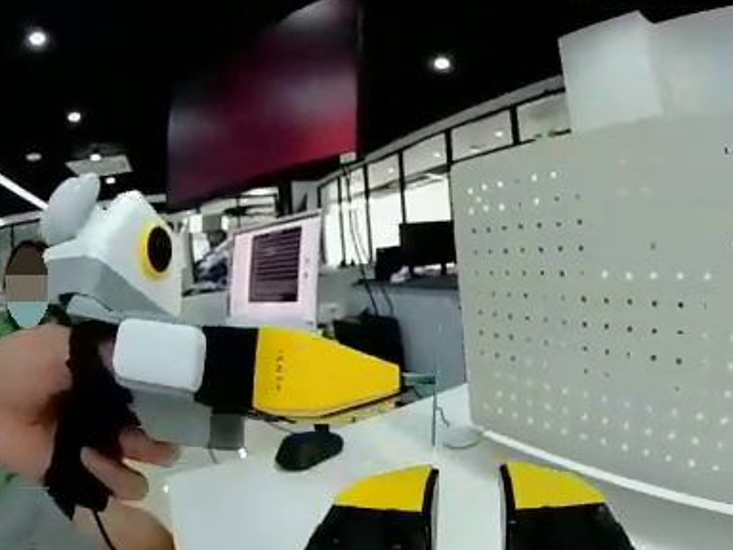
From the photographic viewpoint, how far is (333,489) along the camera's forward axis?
0.436 metres

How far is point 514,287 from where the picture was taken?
1.432ft

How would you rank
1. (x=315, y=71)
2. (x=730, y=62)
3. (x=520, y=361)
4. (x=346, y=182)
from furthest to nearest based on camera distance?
(x=346, y=182)
(x=730, y=62)
(x=315, y=71)
(x=520, y=361)

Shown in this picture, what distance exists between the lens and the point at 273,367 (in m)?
0.122

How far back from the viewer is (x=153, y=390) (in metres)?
0.113

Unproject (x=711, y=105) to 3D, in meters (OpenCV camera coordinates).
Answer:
(2.103, -1.131, 1.697)

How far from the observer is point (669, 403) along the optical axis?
0.275 meters

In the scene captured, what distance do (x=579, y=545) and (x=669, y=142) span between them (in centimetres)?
32.9

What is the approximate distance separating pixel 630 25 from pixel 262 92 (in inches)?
103.15

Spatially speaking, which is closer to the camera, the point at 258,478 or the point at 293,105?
the point at 258,478

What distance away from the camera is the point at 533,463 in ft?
1.358

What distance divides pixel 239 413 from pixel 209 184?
2.619 feet

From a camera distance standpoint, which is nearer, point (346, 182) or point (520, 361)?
point (520, 361)

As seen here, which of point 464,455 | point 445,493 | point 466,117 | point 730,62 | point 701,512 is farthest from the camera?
point 466,117

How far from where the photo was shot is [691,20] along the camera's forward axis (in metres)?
1.659

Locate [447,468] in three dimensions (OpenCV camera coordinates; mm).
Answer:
(89, 238, 447)

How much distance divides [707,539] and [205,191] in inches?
39.23

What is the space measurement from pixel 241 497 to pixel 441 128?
16.358 ft

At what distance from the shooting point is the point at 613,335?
32.7 centimetres

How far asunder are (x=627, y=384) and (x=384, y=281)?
260.6cm

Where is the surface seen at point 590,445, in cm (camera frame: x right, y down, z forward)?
(23.2, 18.9, 35.8)

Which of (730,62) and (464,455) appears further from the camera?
(730,62)

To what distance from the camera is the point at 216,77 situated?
31.88 inches
